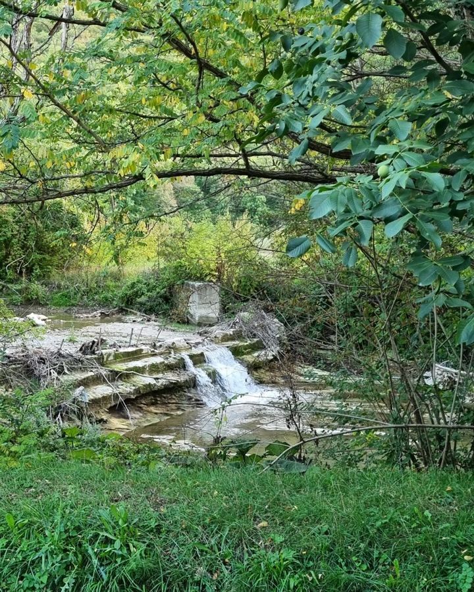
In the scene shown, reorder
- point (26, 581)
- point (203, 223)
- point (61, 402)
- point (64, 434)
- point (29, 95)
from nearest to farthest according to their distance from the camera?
point (26, 581)
point (29, 95)
point (64, 434)
point (61, 402)
point (203, 223)

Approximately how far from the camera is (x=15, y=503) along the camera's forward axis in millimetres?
3967

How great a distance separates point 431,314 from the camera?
5500mm

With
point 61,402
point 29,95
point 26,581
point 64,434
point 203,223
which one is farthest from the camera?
point 203,223

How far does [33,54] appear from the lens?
526 cm

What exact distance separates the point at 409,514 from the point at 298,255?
94.1 inches

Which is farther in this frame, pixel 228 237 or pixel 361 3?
pixel 228 237

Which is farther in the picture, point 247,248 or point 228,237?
point 228,237

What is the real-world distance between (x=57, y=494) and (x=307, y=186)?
428cm

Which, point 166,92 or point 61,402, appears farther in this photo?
point 61,402

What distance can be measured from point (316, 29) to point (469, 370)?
11.1ft

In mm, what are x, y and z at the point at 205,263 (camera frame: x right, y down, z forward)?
(-462, -481, 8711)

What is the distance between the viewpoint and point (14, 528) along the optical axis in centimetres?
357

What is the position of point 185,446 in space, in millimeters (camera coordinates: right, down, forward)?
(-700, 2039, 7992)

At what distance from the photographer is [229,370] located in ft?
41.4

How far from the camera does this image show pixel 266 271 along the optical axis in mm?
6668

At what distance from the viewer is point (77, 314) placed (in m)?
17.9

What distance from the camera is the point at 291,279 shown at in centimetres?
642

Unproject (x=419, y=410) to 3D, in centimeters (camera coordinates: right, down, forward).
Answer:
(165, 104, 535)

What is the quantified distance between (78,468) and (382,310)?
308 centimetres

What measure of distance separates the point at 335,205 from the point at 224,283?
5.50 meters

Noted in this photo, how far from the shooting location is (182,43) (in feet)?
16.9

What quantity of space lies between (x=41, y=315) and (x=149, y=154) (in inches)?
509
